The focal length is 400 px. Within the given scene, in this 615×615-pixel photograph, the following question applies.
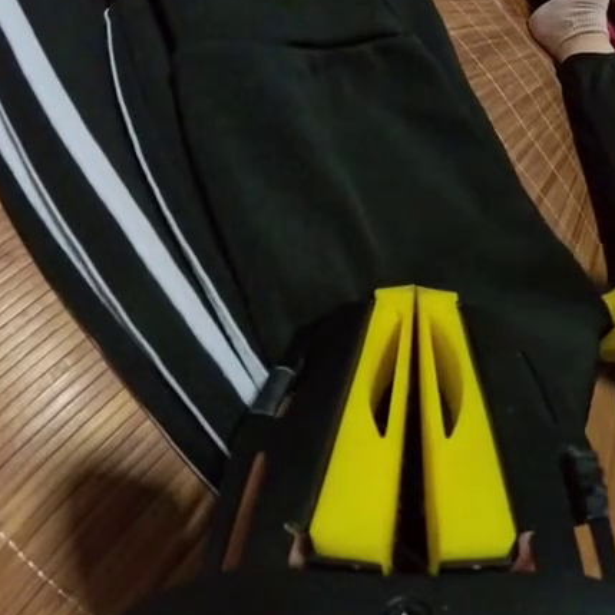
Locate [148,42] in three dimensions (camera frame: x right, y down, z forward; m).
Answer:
(-0.074, -0.111, 0.149)

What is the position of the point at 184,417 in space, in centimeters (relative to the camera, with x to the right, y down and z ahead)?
(-4.3, 3.7, 13.5)

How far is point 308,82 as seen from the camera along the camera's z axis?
0.581ft

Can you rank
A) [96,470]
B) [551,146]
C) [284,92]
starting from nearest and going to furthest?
1. [96,470]
2. [284,92]
3. [551,146]

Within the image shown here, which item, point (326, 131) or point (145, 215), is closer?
point (145, 215)

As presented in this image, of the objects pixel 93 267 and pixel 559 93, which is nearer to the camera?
pixel 93 267

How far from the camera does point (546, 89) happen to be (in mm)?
440

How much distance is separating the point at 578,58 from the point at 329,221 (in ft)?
1.933

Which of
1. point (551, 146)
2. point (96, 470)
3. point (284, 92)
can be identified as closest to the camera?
point (96, 470)

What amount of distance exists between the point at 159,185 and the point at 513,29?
0.604 metres

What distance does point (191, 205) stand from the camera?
14.4 cm

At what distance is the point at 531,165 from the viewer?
337 millimetres

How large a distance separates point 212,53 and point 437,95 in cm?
13.8

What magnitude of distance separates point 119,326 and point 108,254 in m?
0.024

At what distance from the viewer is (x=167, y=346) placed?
0.132m

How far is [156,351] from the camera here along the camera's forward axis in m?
0.132

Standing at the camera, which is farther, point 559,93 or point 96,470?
point 559,93

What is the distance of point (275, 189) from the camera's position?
0.501 feet

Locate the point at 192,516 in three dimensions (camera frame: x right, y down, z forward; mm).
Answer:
(-44, 74, 135)

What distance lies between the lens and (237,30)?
159 mm

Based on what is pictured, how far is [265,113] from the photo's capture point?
15.6 centimetres

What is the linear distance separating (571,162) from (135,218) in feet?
1.567

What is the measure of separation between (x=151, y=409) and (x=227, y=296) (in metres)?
0.048
